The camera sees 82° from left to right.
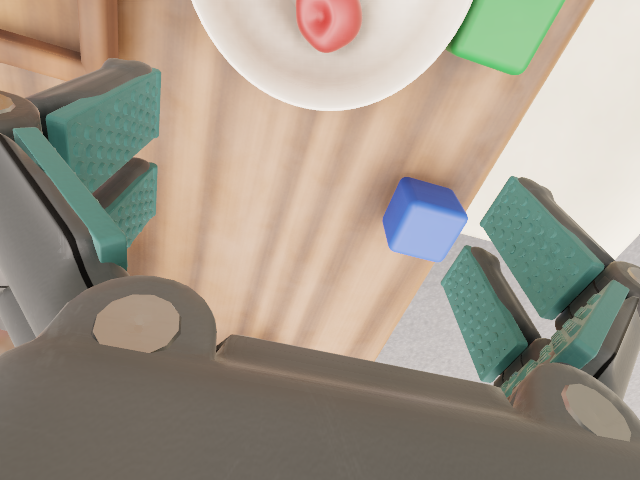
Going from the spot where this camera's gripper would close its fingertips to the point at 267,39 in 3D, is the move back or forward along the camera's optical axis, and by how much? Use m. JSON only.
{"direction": "forward", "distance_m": 0.101}

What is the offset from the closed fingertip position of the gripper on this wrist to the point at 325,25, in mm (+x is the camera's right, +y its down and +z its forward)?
(1, -105, 80)

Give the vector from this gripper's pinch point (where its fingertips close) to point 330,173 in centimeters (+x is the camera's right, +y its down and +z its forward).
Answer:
(0.7, -3.8, 17.3)

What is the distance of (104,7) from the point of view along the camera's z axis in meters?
0.211

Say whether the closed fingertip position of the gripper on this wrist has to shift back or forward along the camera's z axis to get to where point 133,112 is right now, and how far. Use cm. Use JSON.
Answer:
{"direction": "back", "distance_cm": 3.4}

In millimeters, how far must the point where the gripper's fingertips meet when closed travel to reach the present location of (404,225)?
158

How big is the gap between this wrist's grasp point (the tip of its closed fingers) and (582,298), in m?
0.079

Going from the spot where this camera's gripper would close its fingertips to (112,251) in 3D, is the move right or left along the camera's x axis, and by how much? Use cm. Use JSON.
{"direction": "left", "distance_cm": 3.0}

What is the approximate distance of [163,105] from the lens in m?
0.271

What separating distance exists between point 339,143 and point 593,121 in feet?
1.477

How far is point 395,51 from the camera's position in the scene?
22.8 centimetres

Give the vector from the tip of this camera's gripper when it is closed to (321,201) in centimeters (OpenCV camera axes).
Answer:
(-0.1, -1.7, 18.8)

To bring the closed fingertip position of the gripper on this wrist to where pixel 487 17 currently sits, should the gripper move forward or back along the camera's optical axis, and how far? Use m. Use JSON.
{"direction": "forward", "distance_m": 0.068}

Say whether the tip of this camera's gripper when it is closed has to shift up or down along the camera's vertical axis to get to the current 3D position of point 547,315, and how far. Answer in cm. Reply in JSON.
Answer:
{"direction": "down", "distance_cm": 3.5}

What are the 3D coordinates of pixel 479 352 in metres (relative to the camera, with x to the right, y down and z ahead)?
(0.050, 0.036, 0.117)

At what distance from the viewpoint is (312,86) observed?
23.0 cm

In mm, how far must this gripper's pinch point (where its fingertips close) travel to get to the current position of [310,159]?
174

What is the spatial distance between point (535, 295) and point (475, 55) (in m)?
0.162

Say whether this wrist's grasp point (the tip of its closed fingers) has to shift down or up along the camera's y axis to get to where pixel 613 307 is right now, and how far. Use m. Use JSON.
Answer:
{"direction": "down", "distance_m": 0.029}

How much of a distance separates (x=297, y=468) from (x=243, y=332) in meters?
0.403
